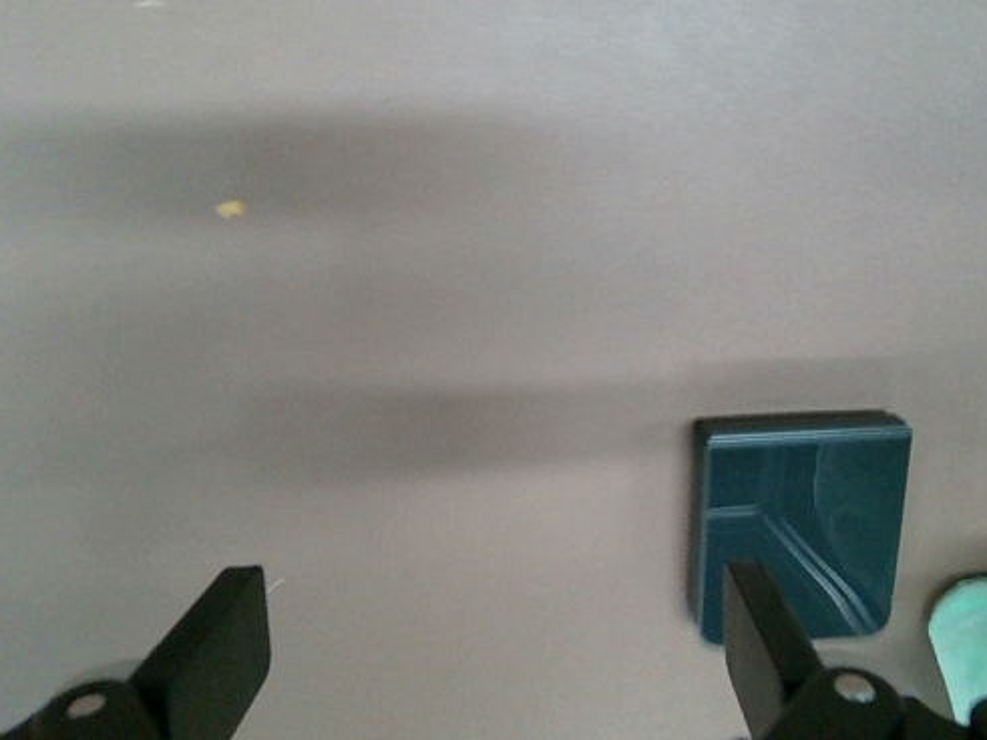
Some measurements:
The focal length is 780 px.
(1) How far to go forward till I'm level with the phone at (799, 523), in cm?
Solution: Approximately 10.1 cm.
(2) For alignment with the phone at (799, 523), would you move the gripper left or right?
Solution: Right.
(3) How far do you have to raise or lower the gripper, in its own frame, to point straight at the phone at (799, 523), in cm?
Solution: Down: 3.3 cm.
